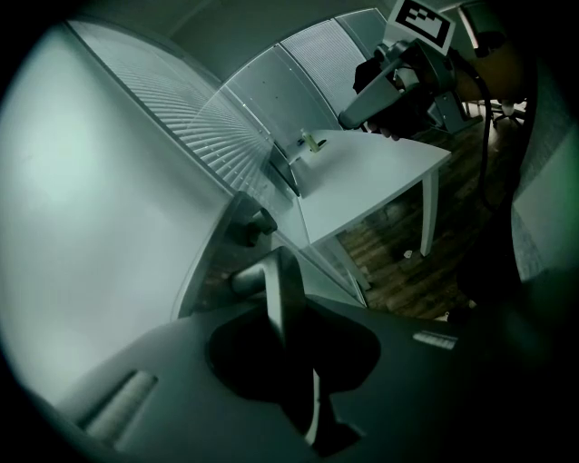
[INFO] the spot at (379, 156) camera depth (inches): 18.1
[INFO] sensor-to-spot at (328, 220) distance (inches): 17.7
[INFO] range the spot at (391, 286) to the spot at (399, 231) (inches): 17.2
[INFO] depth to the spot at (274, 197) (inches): 18.4
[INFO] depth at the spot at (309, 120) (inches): 72.3
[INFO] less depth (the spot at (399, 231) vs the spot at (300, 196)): spot at (300, 196)
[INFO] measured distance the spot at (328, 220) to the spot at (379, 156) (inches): 14.4
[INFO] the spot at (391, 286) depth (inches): 29.3
